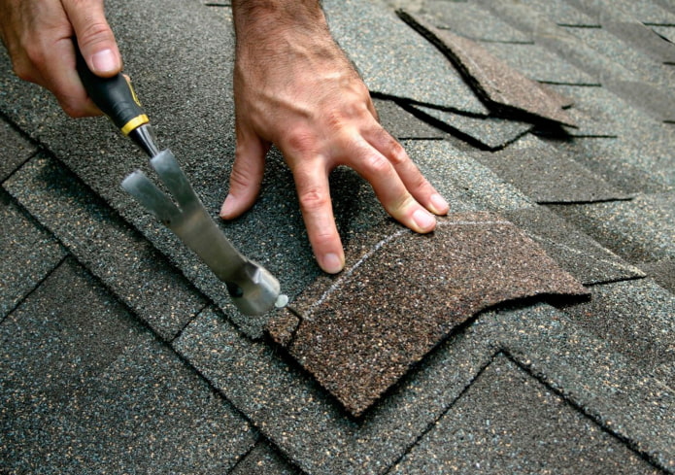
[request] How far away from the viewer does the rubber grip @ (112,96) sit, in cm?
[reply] 70.8 cm
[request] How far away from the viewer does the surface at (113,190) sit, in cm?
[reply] 76.6 cm
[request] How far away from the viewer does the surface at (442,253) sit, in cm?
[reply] 70.6 cm
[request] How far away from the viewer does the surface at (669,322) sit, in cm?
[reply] 75.3 cm
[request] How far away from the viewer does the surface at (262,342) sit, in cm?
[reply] 67.5 cm
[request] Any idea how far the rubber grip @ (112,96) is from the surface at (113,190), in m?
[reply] 0.093 m
